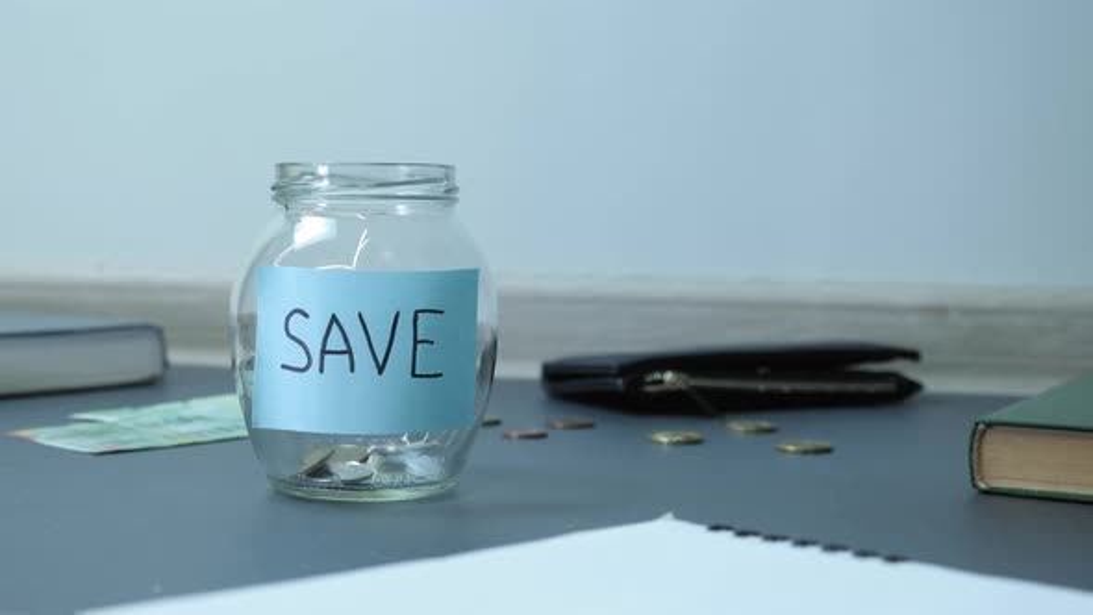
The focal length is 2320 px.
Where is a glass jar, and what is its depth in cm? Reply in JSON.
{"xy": [365, 334], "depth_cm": 82.9}
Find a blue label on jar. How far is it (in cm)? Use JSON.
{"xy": [365, 351], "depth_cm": 83.0}
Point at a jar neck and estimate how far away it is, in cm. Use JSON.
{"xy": [365, 188], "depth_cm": 85.4}
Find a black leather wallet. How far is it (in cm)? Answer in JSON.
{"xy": [732, 376], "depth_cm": 113.1}
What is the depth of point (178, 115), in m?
1.52
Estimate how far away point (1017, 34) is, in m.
1.32
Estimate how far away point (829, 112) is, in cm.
135.8
